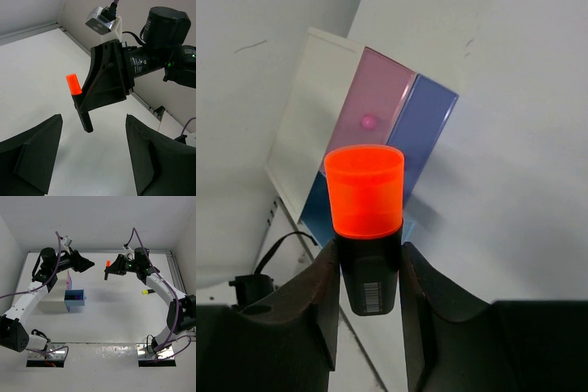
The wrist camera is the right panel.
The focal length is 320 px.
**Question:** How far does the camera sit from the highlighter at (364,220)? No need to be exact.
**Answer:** Close to 12 centimeters.

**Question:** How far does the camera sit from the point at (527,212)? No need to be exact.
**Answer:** Close to 35 centimeters.

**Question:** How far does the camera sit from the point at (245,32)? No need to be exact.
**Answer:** Close to 66 centimeters.

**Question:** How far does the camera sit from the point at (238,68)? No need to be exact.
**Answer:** Close to 68 centimeters.

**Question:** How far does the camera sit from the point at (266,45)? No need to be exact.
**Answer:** Close to 69 centimeters.

